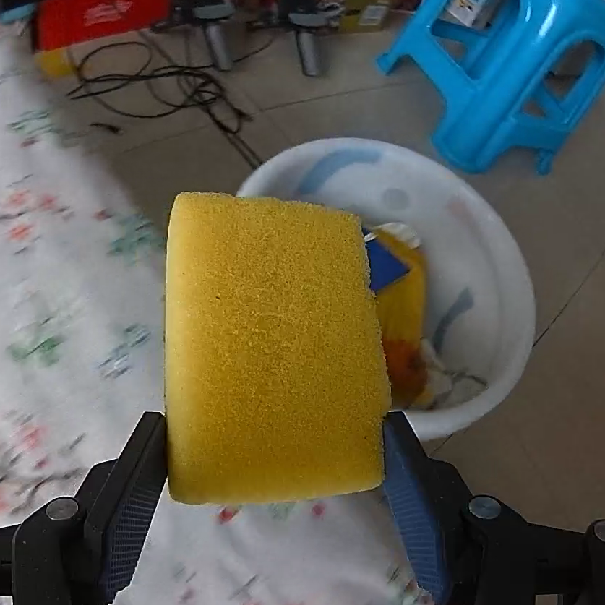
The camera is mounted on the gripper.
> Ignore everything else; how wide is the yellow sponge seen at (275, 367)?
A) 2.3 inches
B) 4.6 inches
A
